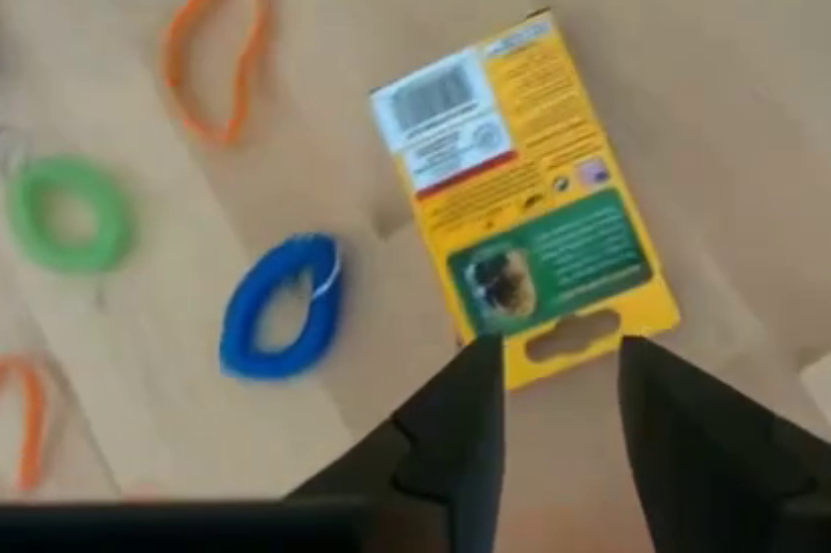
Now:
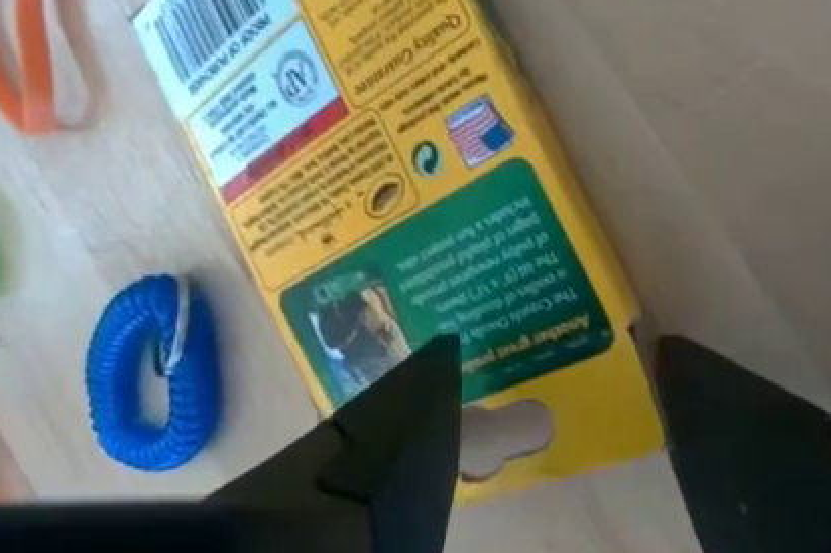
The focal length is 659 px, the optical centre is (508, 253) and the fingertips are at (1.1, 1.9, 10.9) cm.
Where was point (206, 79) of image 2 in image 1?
[422, 131]
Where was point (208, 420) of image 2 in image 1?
[319, 343]
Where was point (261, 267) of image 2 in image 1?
[436, 238]
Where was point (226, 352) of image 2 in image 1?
[349, 288]
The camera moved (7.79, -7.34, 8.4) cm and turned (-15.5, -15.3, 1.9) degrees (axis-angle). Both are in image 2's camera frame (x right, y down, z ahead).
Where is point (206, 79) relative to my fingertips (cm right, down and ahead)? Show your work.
Match in image 1: (422, 131)
Lens distortion: small
Corrected for the turn = (422, 131) rotated by (15.5, 15.3, -1.9) degrees = (593, -69)
Parallax in x = 593 − 206 = 387 px
Pixels from centre = 593 − 508 = 85 px
Depth = (focal length × move right − pixels from centre × move ahead) ÷ parallax = (659 × 7.79 − 85 × 8.4) ÷ 387 = (5133.61 − 714) ÷ 387 = 4419.61 ÷ 387 = 11.4 cm
Right of the camera = (x − centre x) × depth ÷ focal length = (206 − 508) × 11.4 ÷ 659 = -5.2 cm
Down from the camera = (y − centre y) × depth ÷ focal length = (79 − 253) × 11.4 ÷ 659 = -3.0 cm
From the fingertips = (right, down, depth) − fingertips = (-5.2, -3.0, 11.4) − (1.1, 1.9, 10.9) = (-6.3, -4.9, 0.5) cm
Between the fingers? no
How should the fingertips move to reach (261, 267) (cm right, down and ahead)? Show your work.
Match in image 1: (436, 238)
Lens distortion: small
Corrected for the turn = (436, 238) rotated by (15.5, 15.3, -1.9) degrees = (611, 52)
Parallax in x = 611 − 261 = 350 px
Pixels from centre = 611 − 508 = 103 px
Depth = (focal length × move right − pixels from centre × move ahead) ÷ parallax = (659 × 7.79 − 103 × 8.4) ÷ 350 = (5133.61 − 865.2) ÷ 350 = 4268.41 ÷ 350 = 12.2 cm
Right of the camera = (x − centre x) × depth ÷ focal length = (261 − 508) × 12.2 ÷ 659 = -4.6 cm
Down from the camera = (y − centre y) × depth ÷ focal length = (267 − 253) × 12.2 ÷ 659 = 0.3 cm
From the fingertips = (right, down, depth) − fingertips = (-4.6, 0.3, 12.2) − (1.1, 1.9, 10.9) = (-5.7, -1.6, 1.3) cm
Between the fingers? no
